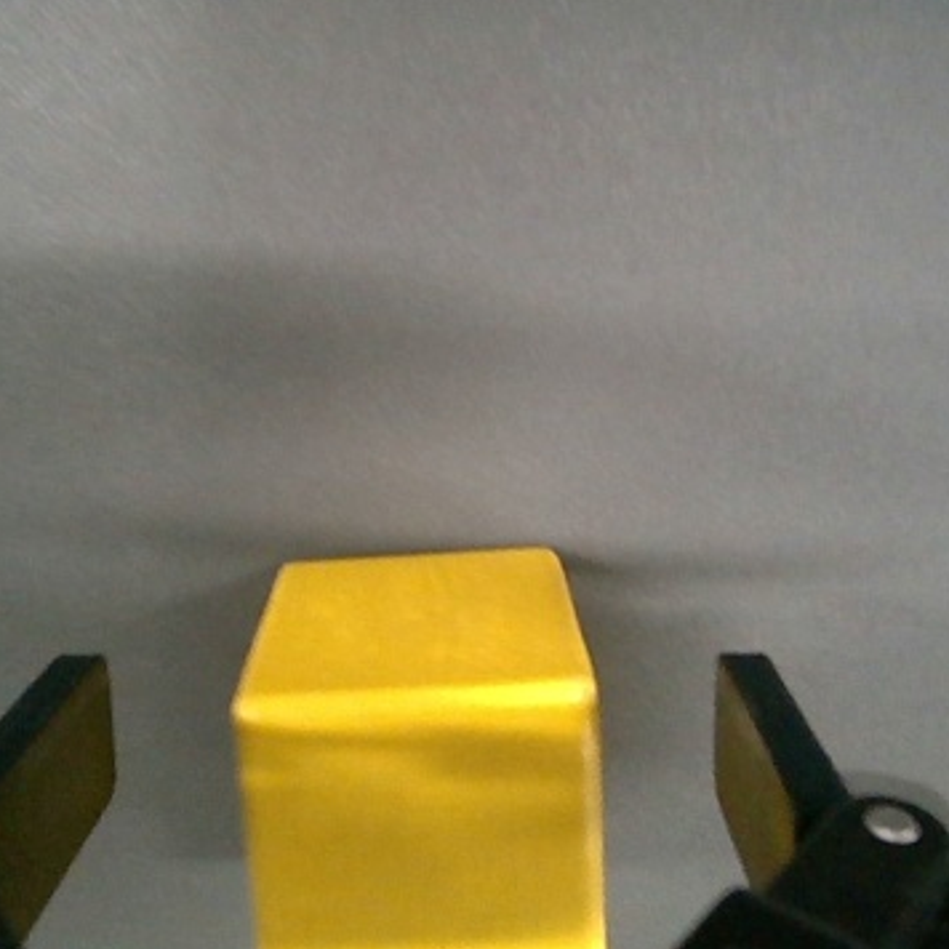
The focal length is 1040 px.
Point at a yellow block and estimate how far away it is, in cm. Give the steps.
Location: (414, 702)
Opposite edges: (240, 767), (597, 753)
Size in pixels = √((597 − 240)² + (767 − 753)²) = 357 px
Physical size ≈ 4.8 cm
Distance = focal length × physical size ÷ size in pixels = 1040 × 4.8 ÷ 357 = 14.0 cm
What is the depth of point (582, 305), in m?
0.177
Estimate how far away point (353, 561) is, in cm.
18.0
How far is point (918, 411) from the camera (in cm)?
18.3
